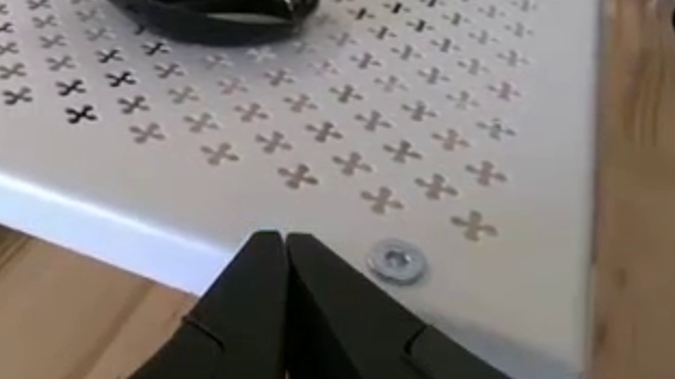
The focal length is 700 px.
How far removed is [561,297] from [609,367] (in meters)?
0.22

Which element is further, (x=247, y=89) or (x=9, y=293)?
(x=9, y=293)

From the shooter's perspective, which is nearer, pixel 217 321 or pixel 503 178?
pixel 217 321

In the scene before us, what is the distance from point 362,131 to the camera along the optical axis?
146 mm

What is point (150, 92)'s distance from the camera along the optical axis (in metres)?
0.15

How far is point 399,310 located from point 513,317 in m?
0.04

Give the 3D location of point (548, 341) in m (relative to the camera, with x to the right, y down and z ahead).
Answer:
(0.030, 0.022, 0.109)

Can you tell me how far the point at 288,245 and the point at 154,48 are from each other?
0.09 metres

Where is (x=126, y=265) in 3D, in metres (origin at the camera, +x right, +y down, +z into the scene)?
(-0.039, 0.014, 0.126)

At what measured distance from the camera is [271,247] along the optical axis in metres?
0.10

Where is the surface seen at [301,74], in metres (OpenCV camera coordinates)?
(-0.009, -0.026, 0.161)

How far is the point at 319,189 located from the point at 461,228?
2.6 centimetres

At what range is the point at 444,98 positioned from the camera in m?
0.16

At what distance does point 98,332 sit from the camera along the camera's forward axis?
0.29 meters

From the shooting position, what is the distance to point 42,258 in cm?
31.8

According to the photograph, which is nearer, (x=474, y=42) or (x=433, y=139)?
(x=433, y=139)

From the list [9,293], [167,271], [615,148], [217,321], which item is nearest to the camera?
[217,321]

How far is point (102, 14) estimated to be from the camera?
17.7 cm

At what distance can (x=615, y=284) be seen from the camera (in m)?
0.35

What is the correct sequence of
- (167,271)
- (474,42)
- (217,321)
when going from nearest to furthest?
(217,321) → (167,271) → (474,42)

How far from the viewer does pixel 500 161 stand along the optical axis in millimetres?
144

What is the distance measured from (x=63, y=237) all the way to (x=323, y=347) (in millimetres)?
69

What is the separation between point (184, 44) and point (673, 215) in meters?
0.31
